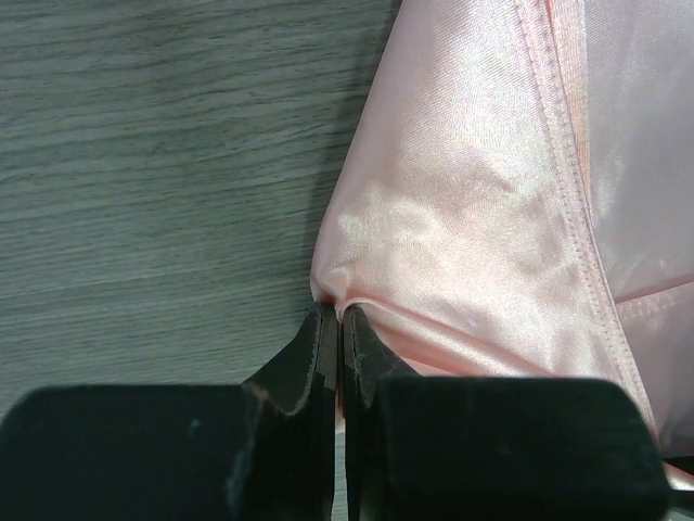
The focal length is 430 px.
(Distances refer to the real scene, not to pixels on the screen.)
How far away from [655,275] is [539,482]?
0.164m

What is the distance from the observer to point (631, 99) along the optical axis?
0.130 meters

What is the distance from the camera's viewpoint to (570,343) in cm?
16.7

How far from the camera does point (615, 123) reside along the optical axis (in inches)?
5.23

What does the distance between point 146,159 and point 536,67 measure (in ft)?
0.391

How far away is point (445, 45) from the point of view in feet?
0.393

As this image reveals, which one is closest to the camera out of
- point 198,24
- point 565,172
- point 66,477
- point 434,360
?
point 66,477

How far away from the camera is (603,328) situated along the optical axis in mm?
166

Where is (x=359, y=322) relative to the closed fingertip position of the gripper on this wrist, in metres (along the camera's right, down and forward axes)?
(0.007, -0.001, -0.028)

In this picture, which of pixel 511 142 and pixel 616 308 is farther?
pixel 616 308

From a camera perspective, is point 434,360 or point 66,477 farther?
point 434,360

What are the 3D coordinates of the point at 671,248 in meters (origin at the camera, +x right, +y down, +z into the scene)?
(0.118, -0.005, 0.153)

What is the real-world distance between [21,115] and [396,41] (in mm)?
109

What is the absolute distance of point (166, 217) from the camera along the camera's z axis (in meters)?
0.136

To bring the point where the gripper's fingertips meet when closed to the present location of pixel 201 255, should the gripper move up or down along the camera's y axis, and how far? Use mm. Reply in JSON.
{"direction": "up", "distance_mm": 21}

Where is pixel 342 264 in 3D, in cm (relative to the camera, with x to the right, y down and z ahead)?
(-0.2, 0.0, 14.3)

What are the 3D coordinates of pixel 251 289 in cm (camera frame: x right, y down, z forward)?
(-3.4, 0.9, 14.8)

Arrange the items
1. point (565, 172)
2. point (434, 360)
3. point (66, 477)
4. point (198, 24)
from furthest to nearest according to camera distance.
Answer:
point (434, 360), point (565, 172), point (198, 24), point (66, 477)

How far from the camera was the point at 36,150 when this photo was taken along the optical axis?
12.4 centimetres

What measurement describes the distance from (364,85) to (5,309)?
0.140 meters

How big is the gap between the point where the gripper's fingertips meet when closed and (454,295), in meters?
0.042

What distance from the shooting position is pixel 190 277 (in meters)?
0.144

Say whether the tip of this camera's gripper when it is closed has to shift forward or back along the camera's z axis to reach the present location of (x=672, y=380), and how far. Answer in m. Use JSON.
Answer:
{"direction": "forward", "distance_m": 0.031}

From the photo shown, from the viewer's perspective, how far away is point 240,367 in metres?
0.160

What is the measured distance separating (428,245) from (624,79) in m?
0.077

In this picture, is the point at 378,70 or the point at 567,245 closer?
the point at 378,70

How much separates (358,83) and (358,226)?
43 millimetres
